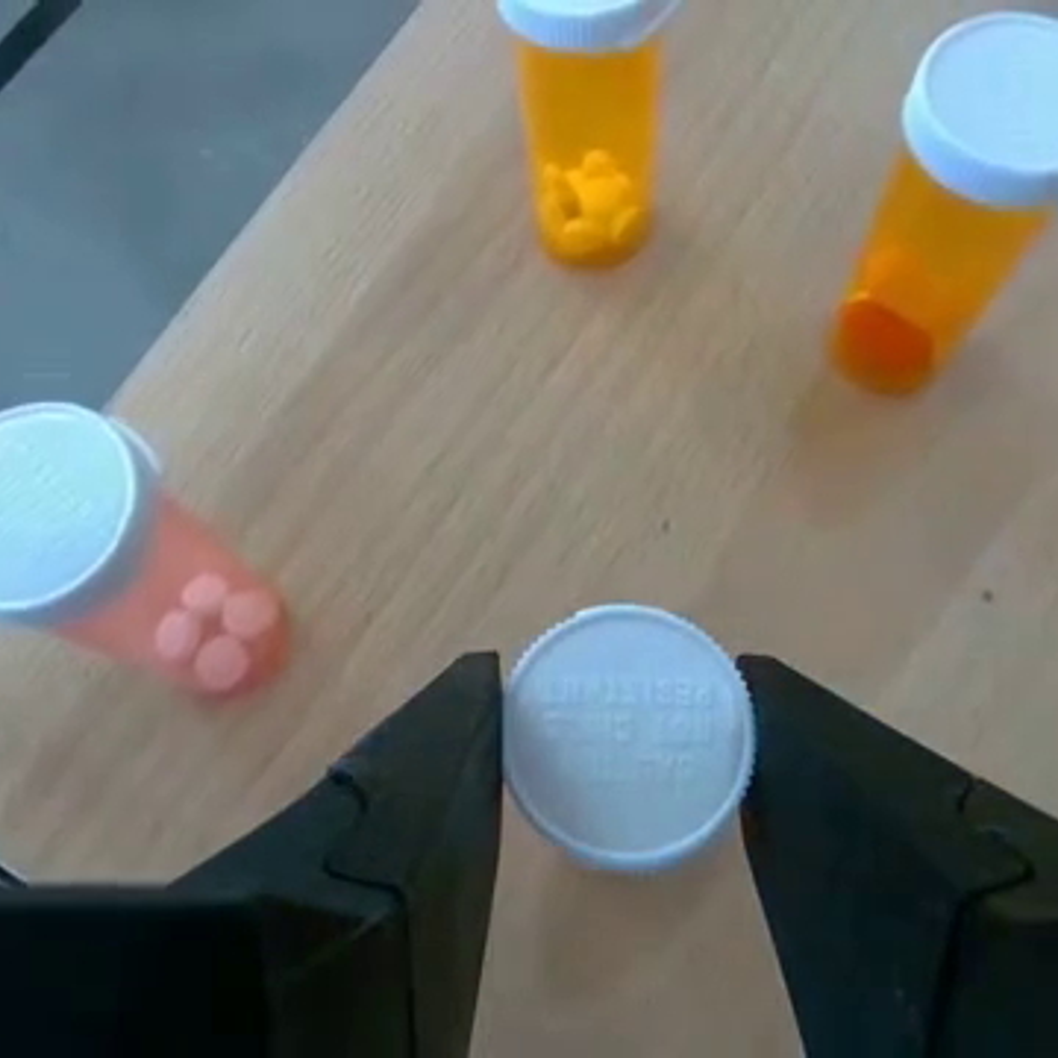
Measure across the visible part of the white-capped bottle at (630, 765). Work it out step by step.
Real span ≈ 2.5 cm
Endpoints: (630, 603), (630, 871)
Apparent span = 871 − 603 = 268 px
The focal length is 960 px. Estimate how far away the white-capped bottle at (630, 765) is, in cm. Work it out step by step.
Depth = focal length × real span ÷ apparent span = 960 × 2.5 ÷ 268 = 9.0 cm
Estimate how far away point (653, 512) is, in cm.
16.2
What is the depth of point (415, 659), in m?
0.16
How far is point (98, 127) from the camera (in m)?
1.37
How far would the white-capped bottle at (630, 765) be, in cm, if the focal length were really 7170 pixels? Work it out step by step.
Depth = focal length × real span ÷ apparent span = 7170 × 2.5 ÷ 268 = 66.9 cm
